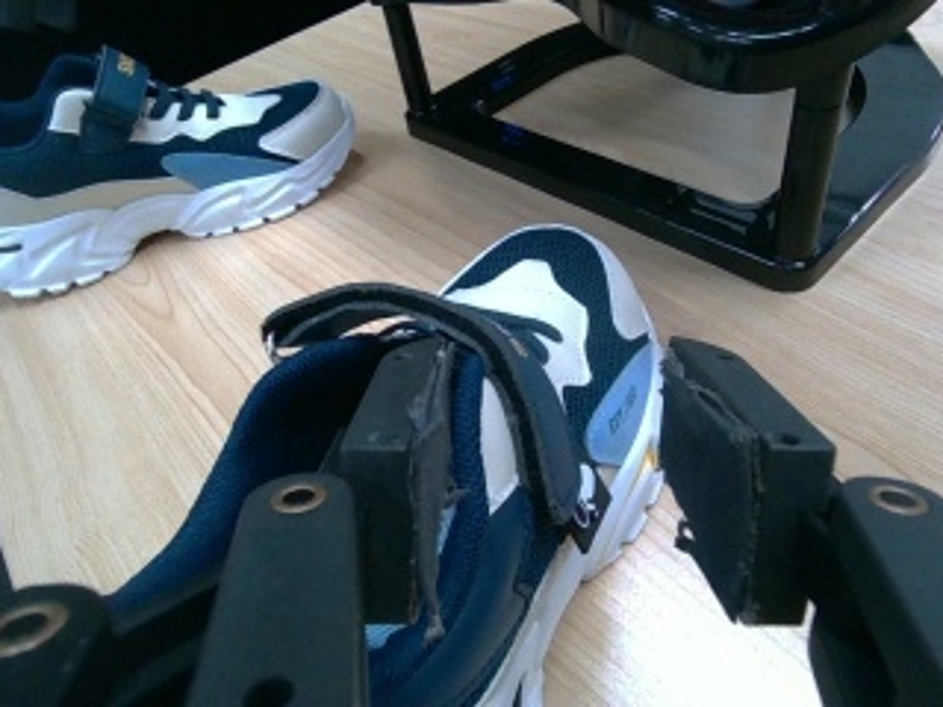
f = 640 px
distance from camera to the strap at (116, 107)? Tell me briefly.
The depth of the strap at (116, 107) is 30.4 cm.
